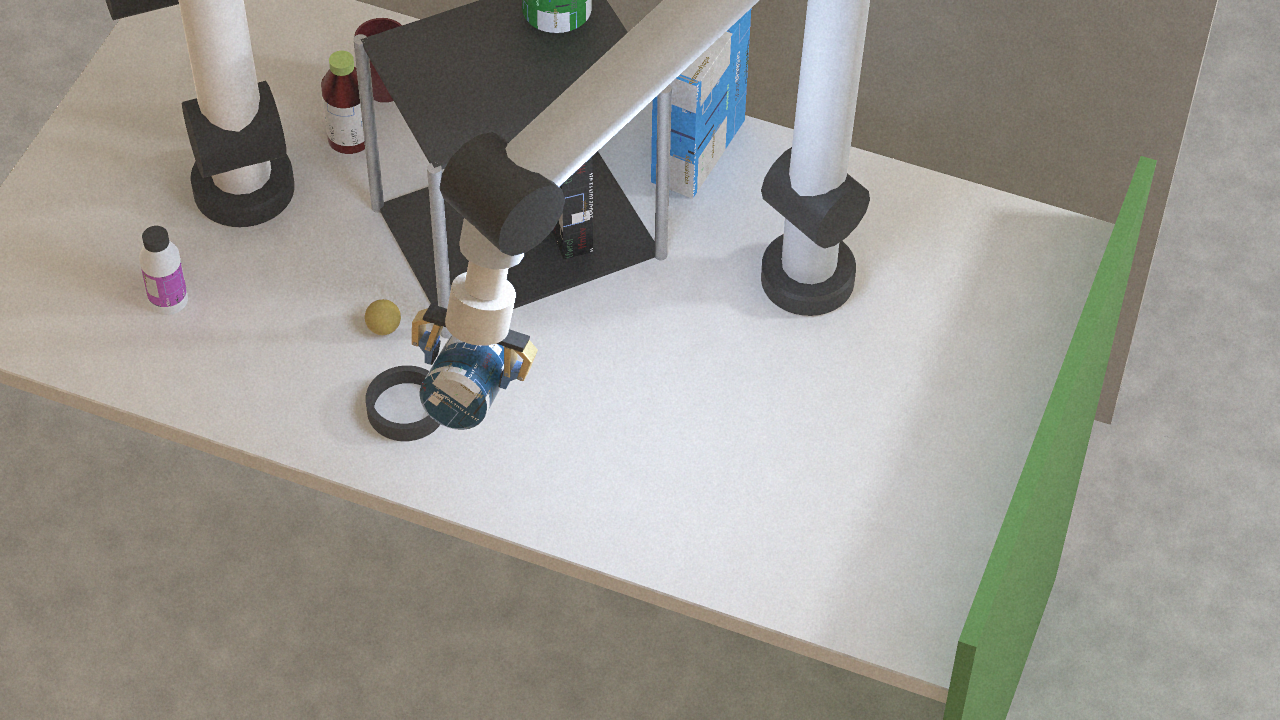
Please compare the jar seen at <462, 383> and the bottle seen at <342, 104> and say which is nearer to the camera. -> The jar is in front.
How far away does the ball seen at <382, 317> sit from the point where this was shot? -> I'd say 3.17 metres.
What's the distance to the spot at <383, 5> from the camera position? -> 4.02 metres.
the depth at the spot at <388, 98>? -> Approximately 3.42 metres.
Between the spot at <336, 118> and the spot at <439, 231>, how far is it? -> The distance is about 0.35 metres.
